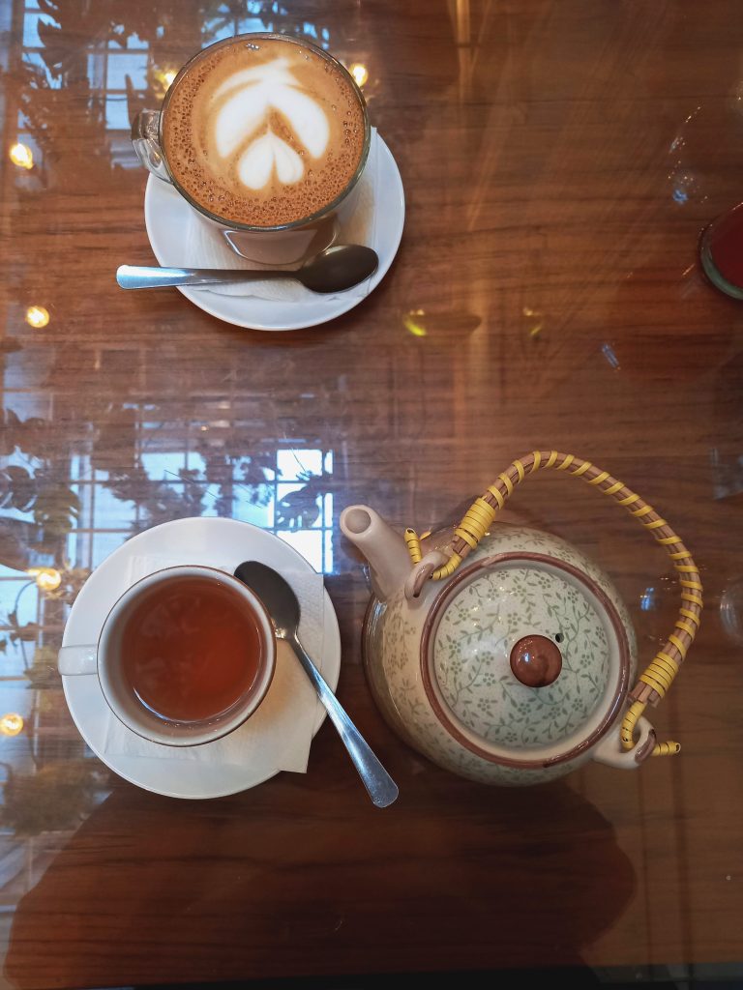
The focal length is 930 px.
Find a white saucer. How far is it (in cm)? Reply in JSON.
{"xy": [110, 589], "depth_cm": 47.6}
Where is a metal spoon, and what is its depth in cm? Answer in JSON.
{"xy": [311, 275], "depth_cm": 50.4}
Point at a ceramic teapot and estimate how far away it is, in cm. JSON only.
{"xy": [513, 637], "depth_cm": 38.3}
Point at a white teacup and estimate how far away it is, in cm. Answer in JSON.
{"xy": [124, 690], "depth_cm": 43.0}
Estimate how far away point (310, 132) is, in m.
0.497
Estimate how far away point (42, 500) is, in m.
0.514
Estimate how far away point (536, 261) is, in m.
0.540
